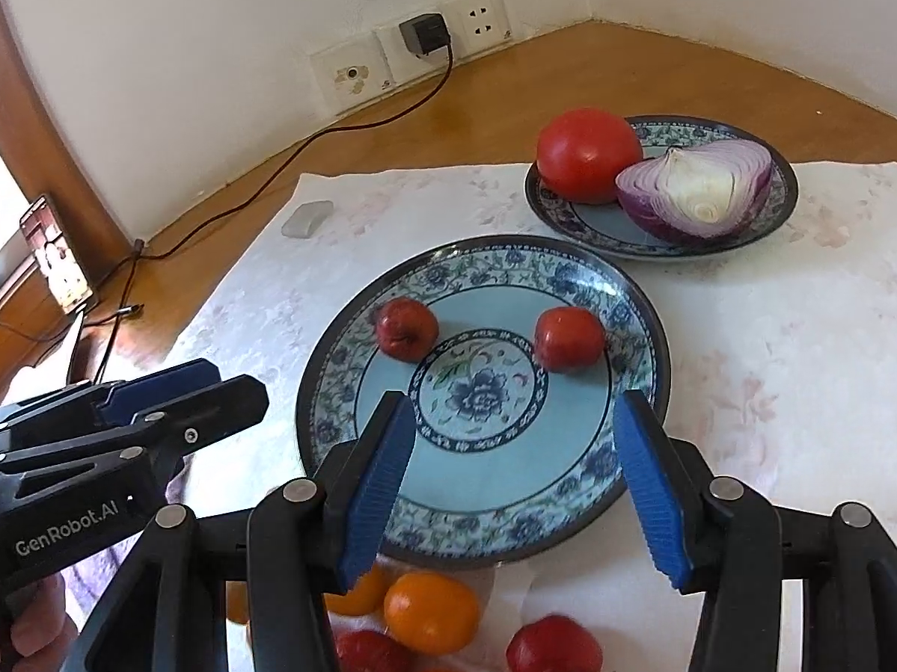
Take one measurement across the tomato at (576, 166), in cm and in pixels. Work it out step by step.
Real span ≈ 6.1 cm
Edges: (557, 196), (613, 114)
Apparent span = √((613 - 557)² + (196 - 114)²) = 99 px
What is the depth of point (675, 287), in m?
0.229
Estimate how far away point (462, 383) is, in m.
0.212
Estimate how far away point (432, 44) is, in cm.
47.8
